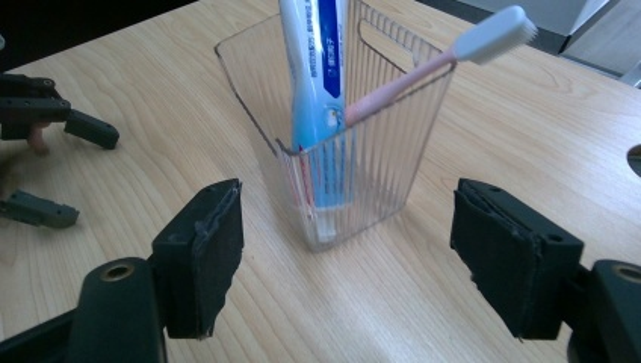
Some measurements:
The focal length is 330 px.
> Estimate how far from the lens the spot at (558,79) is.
31.7 centimetres.
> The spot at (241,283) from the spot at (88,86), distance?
31.2 centimetres.
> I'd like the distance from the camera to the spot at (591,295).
6.1 centimetres.
